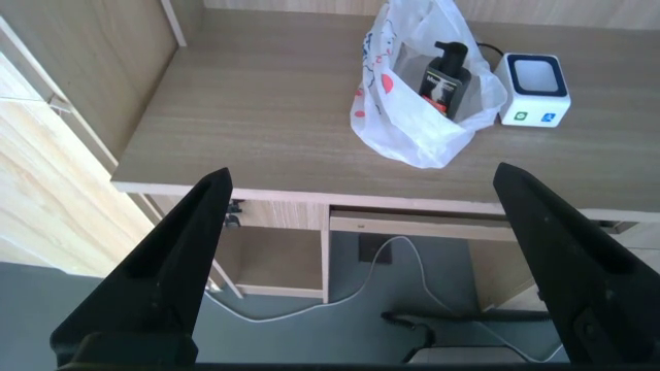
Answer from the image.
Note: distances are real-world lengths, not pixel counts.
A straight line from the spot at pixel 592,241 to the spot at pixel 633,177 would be 0.577 metres long.
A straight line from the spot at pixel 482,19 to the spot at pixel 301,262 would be 0.769 metres long.
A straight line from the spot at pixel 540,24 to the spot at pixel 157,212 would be 0.878 metres long.
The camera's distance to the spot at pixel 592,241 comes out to 0.088 metres.
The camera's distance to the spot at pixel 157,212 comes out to 0.658 metres.
